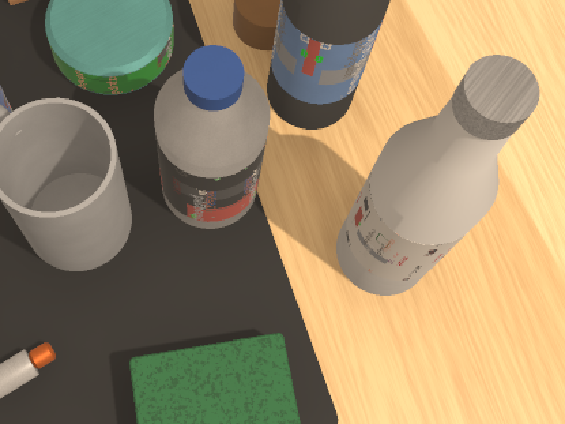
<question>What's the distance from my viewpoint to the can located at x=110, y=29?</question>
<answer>about 54.4 centimeters</answer>
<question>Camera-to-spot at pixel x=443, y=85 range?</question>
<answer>about 59.6 centimeters</answer>
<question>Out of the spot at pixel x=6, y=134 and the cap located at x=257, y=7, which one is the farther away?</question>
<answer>the cap located at x=257, y=7</answer>
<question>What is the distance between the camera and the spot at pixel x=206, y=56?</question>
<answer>about 40.9 centimeters</answer>
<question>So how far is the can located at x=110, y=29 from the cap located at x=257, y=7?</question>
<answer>about 10.1 centimeters</answer>
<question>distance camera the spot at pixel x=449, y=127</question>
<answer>about 35.6 centimeters</answer>
